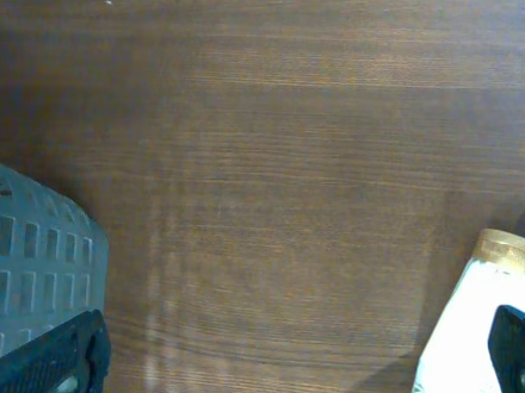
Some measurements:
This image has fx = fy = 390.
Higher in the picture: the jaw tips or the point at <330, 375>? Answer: the jaw tips
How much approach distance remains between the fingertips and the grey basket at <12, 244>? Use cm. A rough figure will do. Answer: 13 cm
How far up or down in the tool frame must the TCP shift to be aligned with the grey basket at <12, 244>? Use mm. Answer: down 65 mm
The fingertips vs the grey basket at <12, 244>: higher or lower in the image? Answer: lower
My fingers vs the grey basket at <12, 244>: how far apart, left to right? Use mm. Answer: left 184 mm
